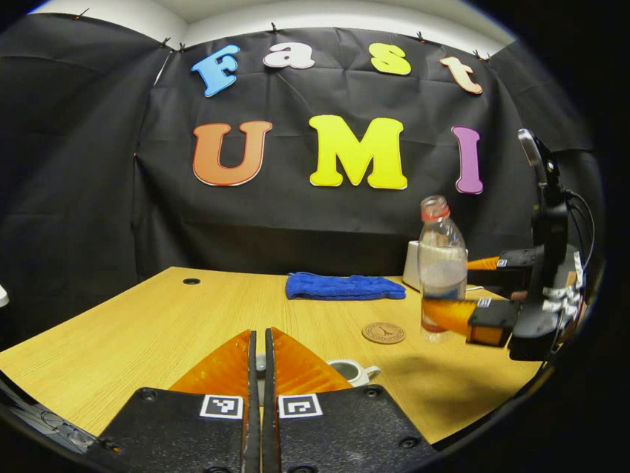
The spot at pixel [164, 391] is how far from the camera? Reply in plain English. Roughly 5.6 cm.
Is it more than 60 cm from the camera to the spot at pixel [339, 177]? Yes.
Distance, the spot at pixel [197, 385] to the spot at pixel [339, 177]? Reply in plain English. That's roughly 80.2 cm.
